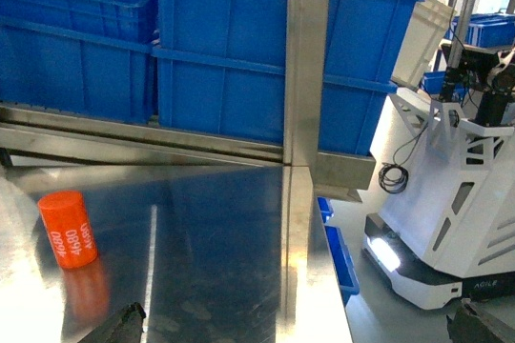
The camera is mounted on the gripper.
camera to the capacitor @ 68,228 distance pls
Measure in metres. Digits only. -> 0.433
